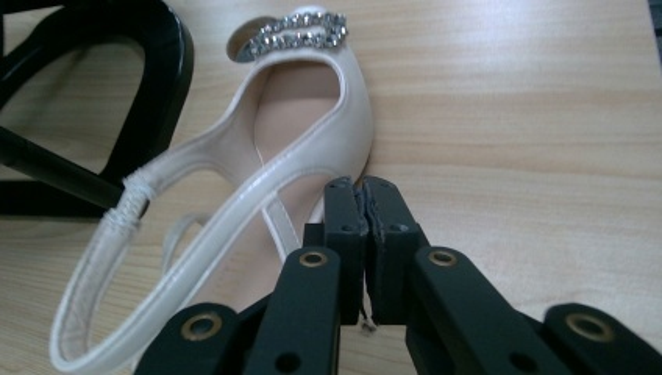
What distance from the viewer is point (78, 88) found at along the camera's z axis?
1.039 feet

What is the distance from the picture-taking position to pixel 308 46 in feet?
0.61

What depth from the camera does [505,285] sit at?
14.9 centimetres

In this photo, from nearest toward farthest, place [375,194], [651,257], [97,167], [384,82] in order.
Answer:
[375,194] < [651,257] < [384,82] < [97,167]

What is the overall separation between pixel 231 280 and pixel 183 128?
0.413 feet

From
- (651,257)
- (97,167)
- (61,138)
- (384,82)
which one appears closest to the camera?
(651,257)

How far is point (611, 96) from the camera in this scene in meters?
0.17

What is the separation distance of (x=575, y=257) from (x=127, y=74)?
354 millimetres

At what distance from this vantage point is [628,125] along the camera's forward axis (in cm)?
16.3

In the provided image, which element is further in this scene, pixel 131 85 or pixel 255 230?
pixel 131 85

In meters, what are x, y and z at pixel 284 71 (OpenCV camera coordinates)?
(-0.028, -0.072, 0.210)

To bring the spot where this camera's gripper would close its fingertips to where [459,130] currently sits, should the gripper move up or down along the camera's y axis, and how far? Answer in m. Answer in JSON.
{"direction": "up", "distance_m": 0.038}

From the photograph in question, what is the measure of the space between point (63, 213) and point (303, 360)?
0.856 feet

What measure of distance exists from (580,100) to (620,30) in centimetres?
5.1

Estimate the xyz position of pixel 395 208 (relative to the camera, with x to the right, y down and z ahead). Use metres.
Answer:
(0.018, 0.006, 0.091)

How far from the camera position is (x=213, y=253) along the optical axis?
130 mm

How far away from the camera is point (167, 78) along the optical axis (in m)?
0.26

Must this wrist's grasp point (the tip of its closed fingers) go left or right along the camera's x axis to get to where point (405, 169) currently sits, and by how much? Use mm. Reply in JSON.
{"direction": "right", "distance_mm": 32}

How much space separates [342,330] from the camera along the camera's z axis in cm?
16.1

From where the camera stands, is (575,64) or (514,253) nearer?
(514,253)

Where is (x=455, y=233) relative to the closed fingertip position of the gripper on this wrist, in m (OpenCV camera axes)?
(0.052, 0.016, 0.052)

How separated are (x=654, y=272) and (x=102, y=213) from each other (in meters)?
0.30

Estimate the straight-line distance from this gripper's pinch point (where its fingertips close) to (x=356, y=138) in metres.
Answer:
0.07

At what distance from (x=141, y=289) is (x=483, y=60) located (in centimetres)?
24.7

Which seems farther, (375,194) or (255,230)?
(255,230)

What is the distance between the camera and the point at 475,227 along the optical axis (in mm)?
163

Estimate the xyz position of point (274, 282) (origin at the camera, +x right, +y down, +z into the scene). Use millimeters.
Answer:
(-30, 51, 181)
